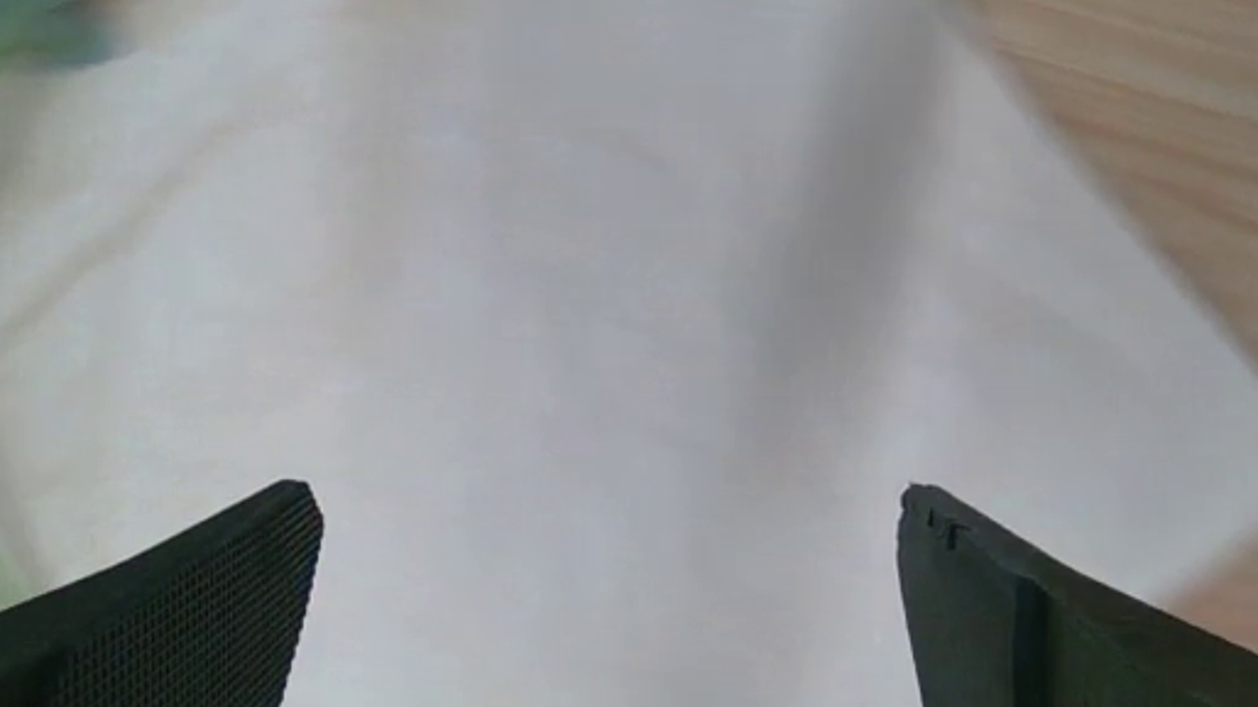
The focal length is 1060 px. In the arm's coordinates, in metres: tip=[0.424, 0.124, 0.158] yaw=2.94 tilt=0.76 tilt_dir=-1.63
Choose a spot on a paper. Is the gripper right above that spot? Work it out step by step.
Paper: at (554, 223)
Going straight down, the gripper lands at: (698, 383)
Offset right in the image ≈ -0.038 m
Offset up in the image ≈ 0.043 m
Image right, in the arm's axes = (cos(yaw), sin(yaw)) = (cos(2.94), sin(2.94)) = (-0.980, 0.200)
Image up, in the arm's axes = (-sin(yaw), cos(yaw)) = (-0.200, -0.980)
Move = offset right × image right + offset up × image up = -0.038 × (-0.980, 0.200) + 0.043 × (-0.200, -0.980) = (0.029, -0.050) m
New position = tip + move = (0.424, 0.124) + (0.029, -0.050) = (0.453, 0.074) m
Length of the move = √(0.029² + (-0.050)²) = 0.058 m
Lined up (within 0.02 m)? 0.058 ≥ 0.02, so no
